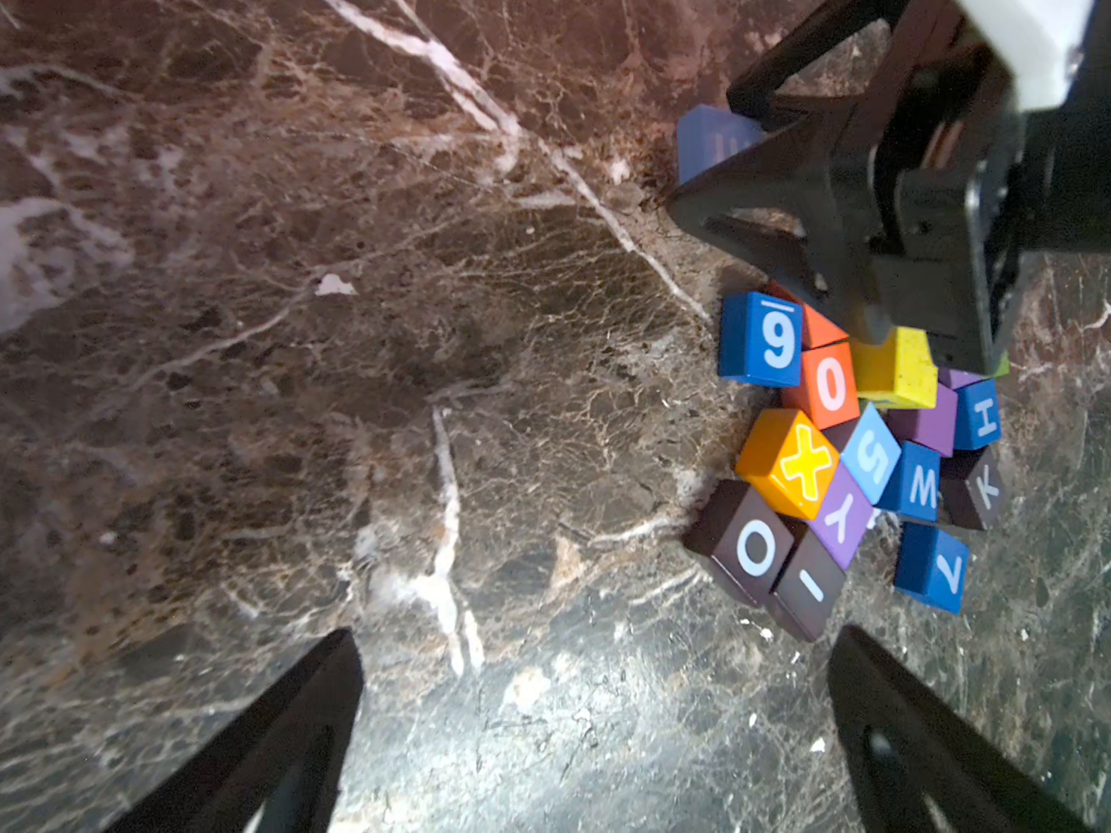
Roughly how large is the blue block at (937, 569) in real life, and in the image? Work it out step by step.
True span ≈ 3.3 cm
Edges: (898, 562), (965, 574)
Apparent span = √((965 - 898)² + (574 - 562)²) = 68 px
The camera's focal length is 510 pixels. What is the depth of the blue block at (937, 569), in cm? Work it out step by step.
Distance = focal length × true span / apparent span = 510 × 3.3 / 68 = 24.8 cm
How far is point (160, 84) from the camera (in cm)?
12.0
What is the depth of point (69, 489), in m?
0.108
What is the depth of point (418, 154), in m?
0.147
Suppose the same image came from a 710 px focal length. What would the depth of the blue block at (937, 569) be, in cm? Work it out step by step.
Distance = focal length × true span / apparent span = 710 × 3.3 / 68 = 34.5 cm
